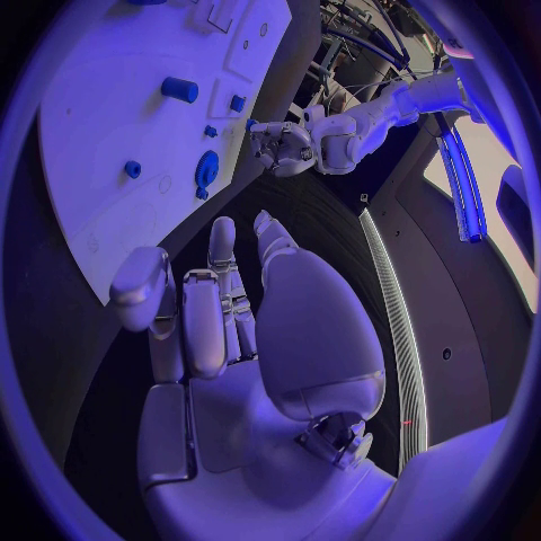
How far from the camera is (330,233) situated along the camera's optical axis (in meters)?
1.602

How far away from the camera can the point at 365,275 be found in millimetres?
1504

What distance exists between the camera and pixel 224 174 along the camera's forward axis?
1.136ft

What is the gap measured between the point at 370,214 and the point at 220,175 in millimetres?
2978

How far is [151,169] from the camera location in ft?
0.420

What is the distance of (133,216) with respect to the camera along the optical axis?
143mm

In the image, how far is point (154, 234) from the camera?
8.03 inches

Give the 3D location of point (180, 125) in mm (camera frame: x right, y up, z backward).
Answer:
(-104, 141, -136)

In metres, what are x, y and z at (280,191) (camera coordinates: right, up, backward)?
(0.155, 0.702, -1.599)

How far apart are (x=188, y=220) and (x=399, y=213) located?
2575mm

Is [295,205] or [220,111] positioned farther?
[295,205]

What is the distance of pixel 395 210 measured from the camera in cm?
177.0

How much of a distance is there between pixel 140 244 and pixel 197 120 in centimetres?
16.6

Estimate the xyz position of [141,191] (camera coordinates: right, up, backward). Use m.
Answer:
(-0.151, 0.077, -0.138)

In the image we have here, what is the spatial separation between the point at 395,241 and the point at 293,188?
4.839ft

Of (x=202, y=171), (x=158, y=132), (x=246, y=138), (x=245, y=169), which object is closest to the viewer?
(x=158, y=132)

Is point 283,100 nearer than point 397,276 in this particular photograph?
Yes

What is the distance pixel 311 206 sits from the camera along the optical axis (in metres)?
1.749

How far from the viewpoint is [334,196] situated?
95.97 inches

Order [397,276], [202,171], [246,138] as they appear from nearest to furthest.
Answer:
1. [202,171]
2. [246,138]
3. [397,276]

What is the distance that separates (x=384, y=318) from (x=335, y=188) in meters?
1.995

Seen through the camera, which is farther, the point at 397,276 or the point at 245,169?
the point at 397,276

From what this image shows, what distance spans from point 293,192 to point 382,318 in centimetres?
151.2
